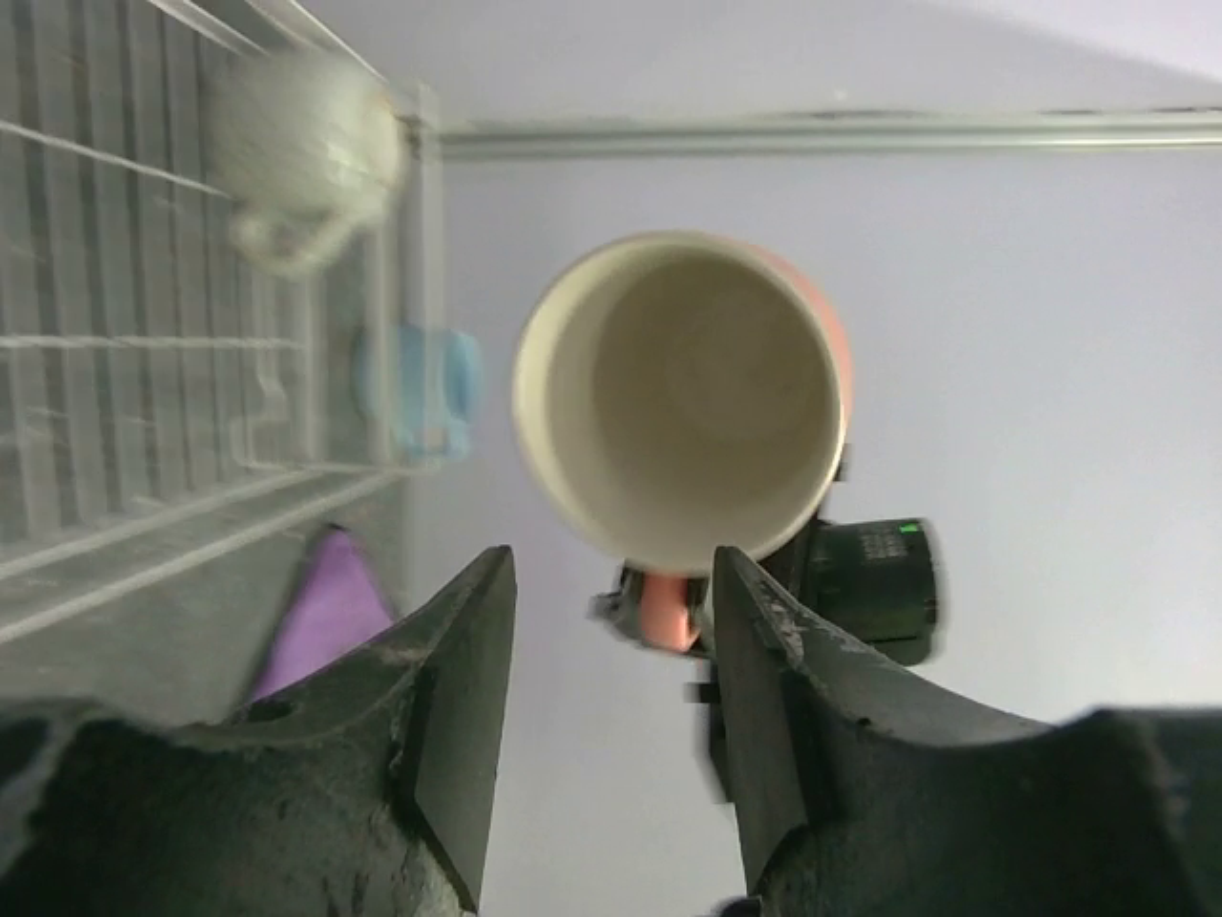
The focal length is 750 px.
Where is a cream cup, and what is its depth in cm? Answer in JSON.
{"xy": [306, 144], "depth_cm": 38.9}
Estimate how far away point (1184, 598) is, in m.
0.787
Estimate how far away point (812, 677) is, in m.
0.082
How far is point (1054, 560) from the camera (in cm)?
80.0
